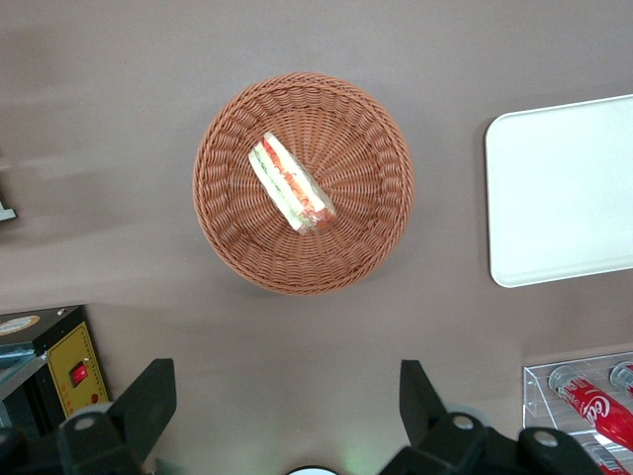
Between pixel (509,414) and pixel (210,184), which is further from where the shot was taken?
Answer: pixel (509,414)
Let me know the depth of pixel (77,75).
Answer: approximately 51.1 centimetres
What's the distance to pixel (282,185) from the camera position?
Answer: approximately 46.4 centimetres
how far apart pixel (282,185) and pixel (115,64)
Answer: approximately 28.8 centimetres
